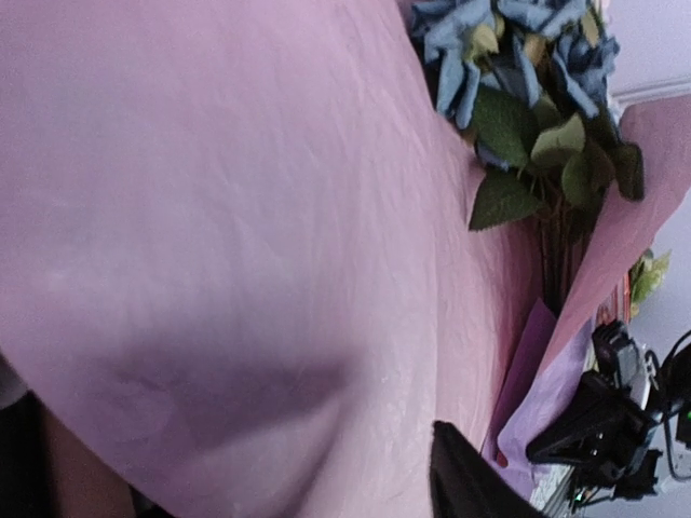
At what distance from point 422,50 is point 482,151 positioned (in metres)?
0.065

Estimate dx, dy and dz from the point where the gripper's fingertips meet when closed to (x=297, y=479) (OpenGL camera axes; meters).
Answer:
(-0.015, -0.022, -0.012)

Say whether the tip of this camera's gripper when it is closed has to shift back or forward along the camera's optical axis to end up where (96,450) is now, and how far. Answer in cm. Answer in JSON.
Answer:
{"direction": "back", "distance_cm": 2.8}

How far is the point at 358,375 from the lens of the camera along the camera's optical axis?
12.7 centimetres

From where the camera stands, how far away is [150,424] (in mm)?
77

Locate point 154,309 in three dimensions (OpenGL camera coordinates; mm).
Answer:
(-46, -13, -81)

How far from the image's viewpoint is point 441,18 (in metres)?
0.143

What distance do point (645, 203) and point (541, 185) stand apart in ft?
0.213

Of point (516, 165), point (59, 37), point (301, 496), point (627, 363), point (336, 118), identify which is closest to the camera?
point (59, 37)

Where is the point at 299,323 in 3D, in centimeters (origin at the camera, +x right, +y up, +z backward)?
(-1.3, -2.1, -11.1)

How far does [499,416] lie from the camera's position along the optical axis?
0.677 feet

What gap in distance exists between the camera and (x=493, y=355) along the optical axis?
0.666 ft

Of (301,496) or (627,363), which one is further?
(627,363)

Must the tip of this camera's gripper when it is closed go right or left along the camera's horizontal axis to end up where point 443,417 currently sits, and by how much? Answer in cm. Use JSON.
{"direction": "right", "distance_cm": 4.9}

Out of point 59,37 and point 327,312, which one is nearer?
point 59,37

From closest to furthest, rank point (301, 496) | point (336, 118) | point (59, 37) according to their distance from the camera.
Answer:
point (59, 37), point (301, 496), point (336, 118)

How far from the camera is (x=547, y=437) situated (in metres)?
0.250

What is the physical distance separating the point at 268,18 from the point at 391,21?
69 millimetres

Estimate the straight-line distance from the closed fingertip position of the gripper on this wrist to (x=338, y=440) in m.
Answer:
0.028

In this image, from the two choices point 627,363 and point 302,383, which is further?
point 627,363

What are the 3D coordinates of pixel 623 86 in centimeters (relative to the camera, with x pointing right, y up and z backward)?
(66.2, 39.4, -62.9)

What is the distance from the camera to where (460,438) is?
0.080 m

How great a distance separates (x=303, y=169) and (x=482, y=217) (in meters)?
0.107

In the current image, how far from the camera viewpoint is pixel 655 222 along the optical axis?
0.463 feet

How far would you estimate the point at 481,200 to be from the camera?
184 millimetres

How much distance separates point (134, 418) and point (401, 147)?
13.6 cm

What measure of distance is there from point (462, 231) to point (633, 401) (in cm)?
23.9
